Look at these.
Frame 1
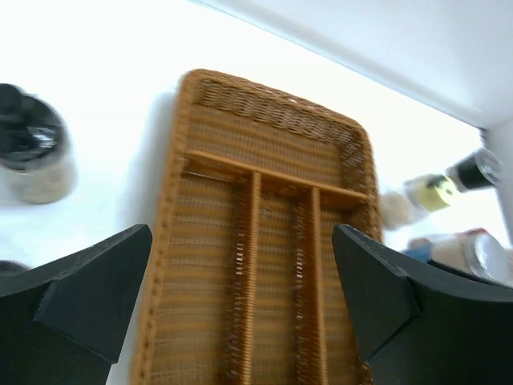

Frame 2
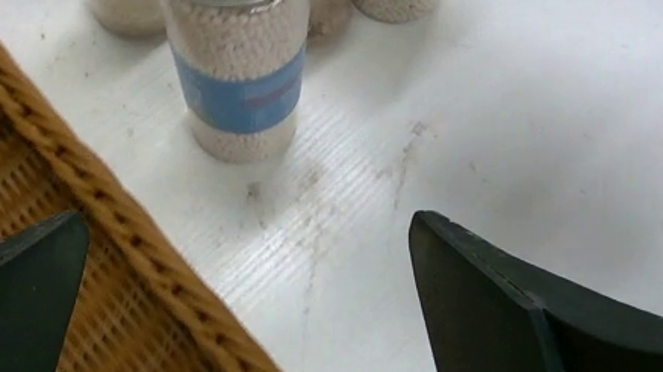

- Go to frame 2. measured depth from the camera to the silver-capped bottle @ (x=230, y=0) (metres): 0.19
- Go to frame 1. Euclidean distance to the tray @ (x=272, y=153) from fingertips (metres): 0.32
